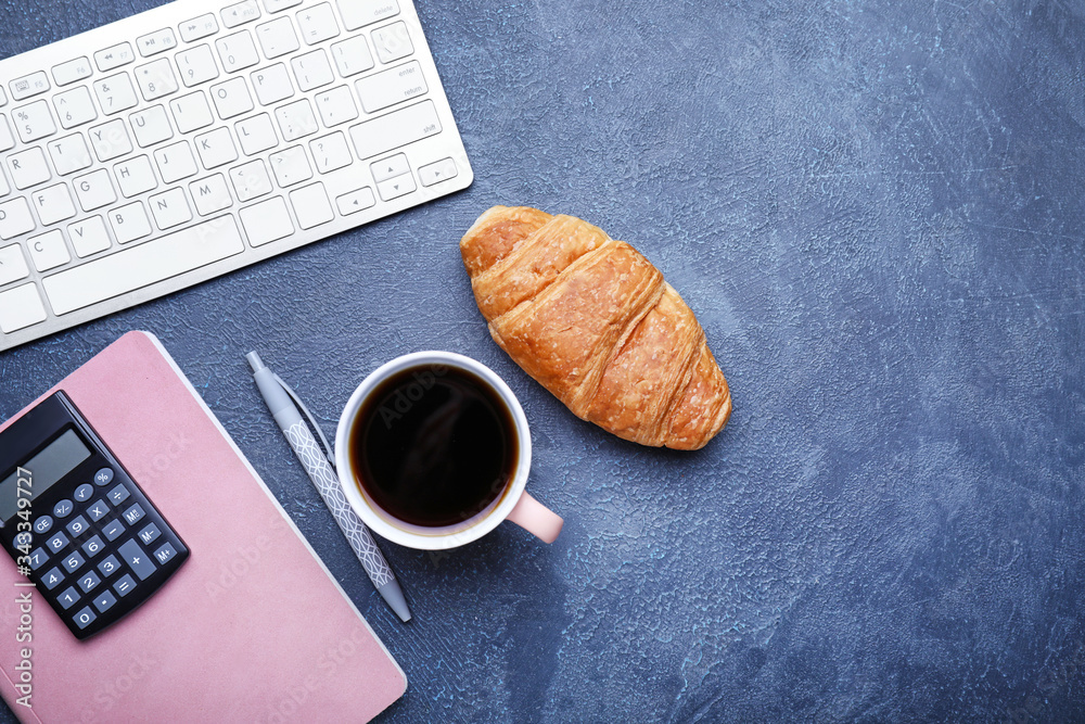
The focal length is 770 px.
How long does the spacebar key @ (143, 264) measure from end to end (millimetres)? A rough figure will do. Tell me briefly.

It's about 87 millimeters long.

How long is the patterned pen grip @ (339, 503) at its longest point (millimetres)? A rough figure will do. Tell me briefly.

I'd guess 82 millimeters.

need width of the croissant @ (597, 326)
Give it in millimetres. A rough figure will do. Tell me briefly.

About 70 millimeters.

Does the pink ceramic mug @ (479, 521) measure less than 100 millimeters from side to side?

Yes.

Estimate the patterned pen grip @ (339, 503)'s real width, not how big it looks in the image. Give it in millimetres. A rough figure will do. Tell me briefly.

Probably around 8 millimeters.

